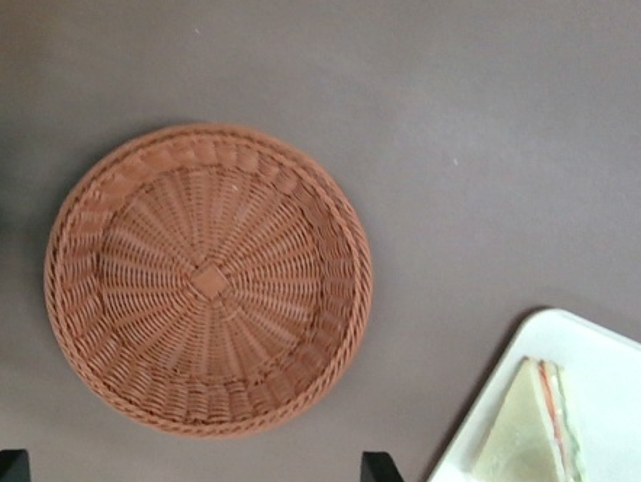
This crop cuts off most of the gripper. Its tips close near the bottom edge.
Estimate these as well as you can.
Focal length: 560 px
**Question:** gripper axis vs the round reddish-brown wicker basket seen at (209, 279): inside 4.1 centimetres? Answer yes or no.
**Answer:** Yes.

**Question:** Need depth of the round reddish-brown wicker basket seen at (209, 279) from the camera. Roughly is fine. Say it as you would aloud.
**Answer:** Fifty-four centimetres.

